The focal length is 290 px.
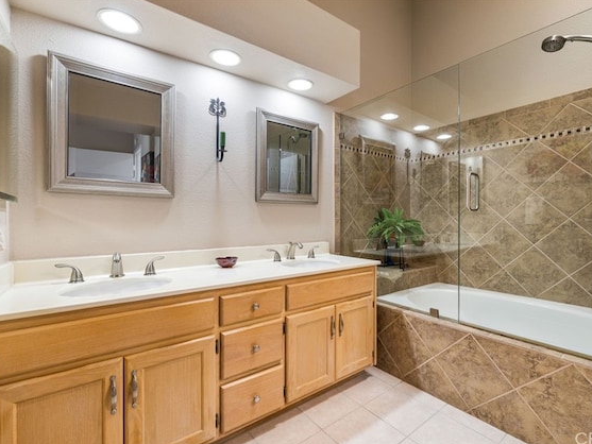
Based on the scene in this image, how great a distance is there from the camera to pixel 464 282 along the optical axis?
2.50 meters

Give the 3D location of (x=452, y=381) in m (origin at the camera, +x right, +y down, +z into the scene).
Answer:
(0.96, 0.98, 1.70)

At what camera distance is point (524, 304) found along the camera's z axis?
2.20 m

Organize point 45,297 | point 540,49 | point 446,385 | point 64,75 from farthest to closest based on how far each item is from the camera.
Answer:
point 540,49 → point 446,385 → point 64,75 → point 45,297

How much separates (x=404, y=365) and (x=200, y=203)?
1.78 metres

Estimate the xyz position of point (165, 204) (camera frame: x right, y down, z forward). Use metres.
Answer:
(-0.76, -0.10, 1.74)

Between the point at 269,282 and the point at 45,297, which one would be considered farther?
the point at 269,282

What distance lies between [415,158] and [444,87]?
0.63 meters

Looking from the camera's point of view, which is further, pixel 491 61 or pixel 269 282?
pixel 491 61

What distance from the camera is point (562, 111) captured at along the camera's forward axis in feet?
6.67

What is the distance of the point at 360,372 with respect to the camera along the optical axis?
82.1 inches

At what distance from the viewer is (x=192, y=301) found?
127cm

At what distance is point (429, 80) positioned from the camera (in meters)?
2.45

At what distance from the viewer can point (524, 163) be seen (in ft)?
7.39

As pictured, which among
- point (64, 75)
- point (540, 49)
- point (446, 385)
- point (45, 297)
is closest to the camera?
point (45, 297)

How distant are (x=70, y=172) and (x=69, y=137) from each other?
0.17 metres

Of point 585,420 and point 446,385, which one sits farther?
point 446,385

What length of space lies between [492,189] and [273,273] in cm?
212

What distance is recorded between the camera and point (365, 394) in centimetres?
183

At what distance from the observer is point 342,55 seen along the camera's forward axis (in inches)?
78.4

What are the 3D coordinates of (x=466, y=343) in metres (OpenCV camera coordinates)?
(1.01, 0.72, 1.64)

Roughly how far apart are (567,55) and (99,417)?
343 centimetres

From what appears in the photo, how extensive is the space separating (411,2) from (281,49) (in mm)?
2335
